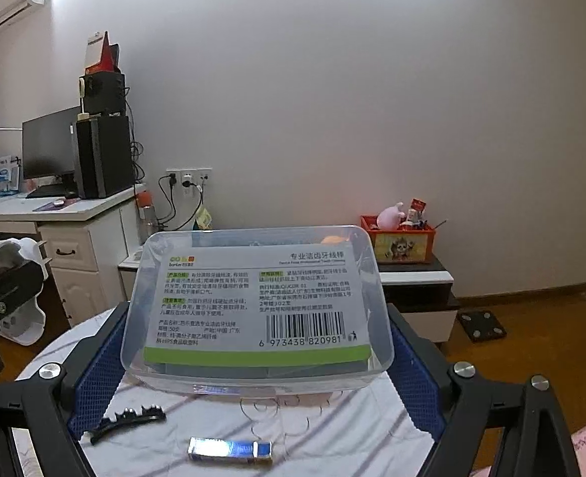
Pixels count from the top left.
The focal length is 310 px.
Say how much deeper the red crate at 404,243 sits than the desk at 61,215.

1.1 feet

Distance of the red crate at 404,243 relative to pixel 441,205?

1.2 feet

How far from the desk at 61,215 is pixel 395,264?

4.6 feet

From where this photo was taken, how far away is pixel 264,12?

3.8 feet

